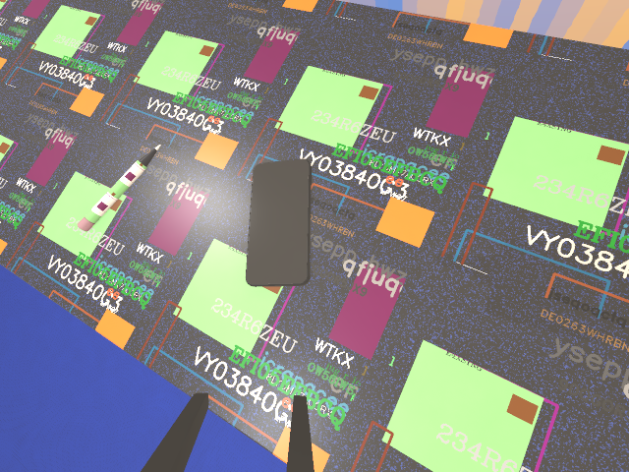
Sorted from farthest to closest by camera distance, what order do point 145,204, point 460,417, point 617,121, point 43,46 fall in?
1. point 43,46
2. point 145,204
3. point 617,121
4. point 460,417

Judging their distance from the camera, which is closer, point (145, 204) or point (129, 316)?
point (129, 316)

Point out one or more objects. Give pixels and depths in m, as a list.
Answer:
- phone (279, 224): 0.372 m
- marker (116, 191): 0.431 m

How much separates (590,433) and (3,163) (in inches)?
31.26

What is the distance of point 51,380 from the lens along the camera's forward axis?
1284mm

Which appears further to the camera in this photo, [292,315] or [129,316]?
[129,316]

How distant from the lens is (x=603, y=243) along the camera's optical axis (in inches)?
11.94

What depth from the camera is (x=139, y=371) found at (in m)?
1.21

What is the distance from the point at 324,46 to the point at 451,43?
15.7cm

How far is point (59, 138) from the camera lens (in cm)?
50.1

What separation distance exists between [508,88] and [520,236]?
6.68 inches

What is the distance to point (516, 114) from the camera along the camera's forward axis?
1.163ft

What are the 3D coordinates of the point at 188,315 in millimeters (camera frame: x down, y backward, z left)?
(90, -375, 143)

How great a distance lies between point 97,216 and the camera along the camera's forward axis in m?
0.43

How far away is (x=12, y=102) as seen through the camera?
21.63 inches

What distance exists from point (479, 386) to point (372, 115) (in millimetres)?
304

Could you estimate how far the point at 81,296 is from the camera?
0.41 metres

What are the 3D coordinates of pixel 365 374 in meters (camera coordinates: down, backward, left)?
(0.132, -0.318, -0.049)
